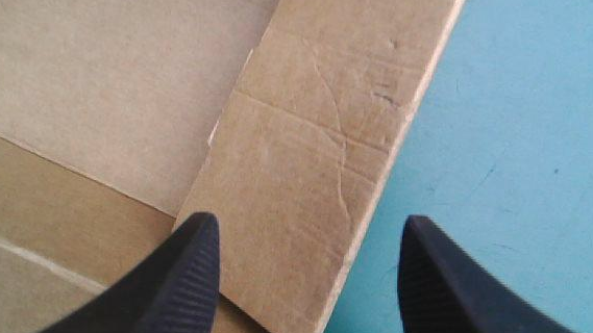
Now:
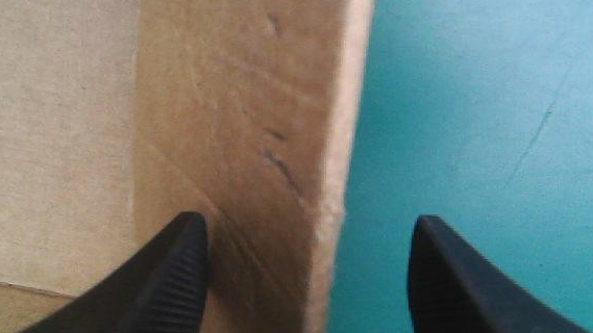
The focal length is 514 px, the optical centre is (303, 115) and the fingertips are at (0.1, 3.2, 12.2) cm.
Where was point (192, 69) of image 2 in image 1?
[315, 59]
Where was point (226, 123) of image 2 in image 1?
[341, 83]
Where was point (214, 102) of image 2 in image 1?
[332, 74]
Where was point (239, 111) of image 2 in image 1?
[355, 78]
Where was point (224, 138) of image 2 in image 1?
[337, 90]
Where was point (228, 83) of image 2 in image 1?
[349, 66]
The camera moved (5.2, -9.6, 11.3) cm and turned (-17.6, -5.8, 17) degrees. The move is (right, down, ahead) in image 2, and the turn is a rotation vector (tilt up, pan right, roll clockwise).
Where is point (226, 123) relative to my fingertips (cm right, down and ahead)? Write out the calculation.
In image 1: (341, 83)
Lens distortion: small
With the camera's turn undone = (341, 83) rotated by (17.6, 5.8, -17) degrees = (361, -102)
Shift in y = -102 − 123 = -225 px
Pixels from centre = -102 − 115 = -217 px
Depth = (focal length × move down − pixels from centre × move ahead) / shift = (514 × (-9.6) − (-217) × 11.3) / (-225) = (-4934.4 − (-2452.1)) / (-225) = -2482.3 / (-225) = 11.0 cm
Right of the camera = (x − centre x) × depth / focal length = (226 − 303) × 11.0 / 514 = -1.6 cm
Down from the camera = (y − centre y) × depth / focal length = (123 − 115) × 11.0 / 514 = 0.2 cm
Offset = (right, down, depth) − fingertips = (-1.6, 0.2, 11.0) − (0.1, 3.2, 12.2) = (-1.7, -3.0, -1.2) cm
If I closed now, would that point be between the fingertips? no
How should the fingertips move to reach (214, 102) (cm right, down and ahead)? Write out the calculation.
In image 1: (332, 74)
Lens distortion: small
With the camera's turn undone = (332, 74) rotated by (17.6, 5.8, -17) degrees = (349, -109)
Shift in y = -109 − 102 = -211 px
Pixels from centre = -109 − 115 = -224 px
Depth = (focal length × move down − pixels from centre × move ahead) / shift = (514 × (-9.6) − (-224) × 11.3) / (-211) = (-4934.4 − (-2531.2)) / (-211) = -2403.2 / (-211) = 11.4 cm
Right of the camera = (x − centre x) × depth / focal length = (214 − 303) × 11.4 / 514 = -2.0 cm
Down from the camera = (y − centre y) × depth / focal length = (102 − 115) × 11.4 / 514 = -0.3 cm
Offset = (right, down, depth) − fingertips = (-2.0, -0.3, 11.4) − (0.1, 3.2, 12.2) = (-2.1, -3.5, -0.8) cm
If I closed now, would that point be between the fingertips? no
